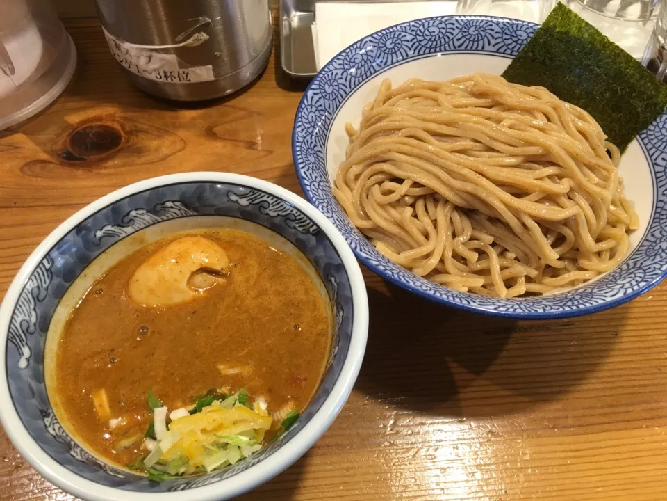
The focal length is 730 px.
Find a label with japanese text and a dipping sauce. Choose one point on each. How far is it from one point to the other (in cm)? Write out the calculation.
Label with japanese text: pixel (155, 63), depth ≈ 45.5 cm
Dipping sauce: pixel (190, 335), depth ≈ 31.0 cm
Offset in the image plane ≈ 16.1 cm
Depth offset = 45.5 - 31.0 = 14.5 cm
Total distance = √(offset in the image plane² + depth offset²) = √(16.1² + 14.5²) = 21.7 cm
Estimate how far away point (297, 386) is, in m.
0.29
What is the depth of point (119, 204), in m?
0.31
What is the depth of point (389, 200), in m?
0.39
